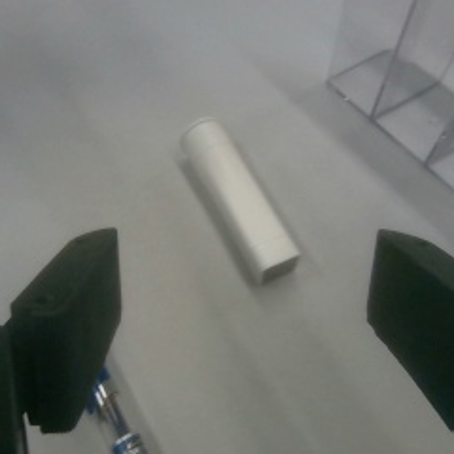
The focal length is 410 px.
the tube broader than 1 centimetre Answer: Yes.
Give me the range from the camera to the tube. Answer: About 19 centimetres.
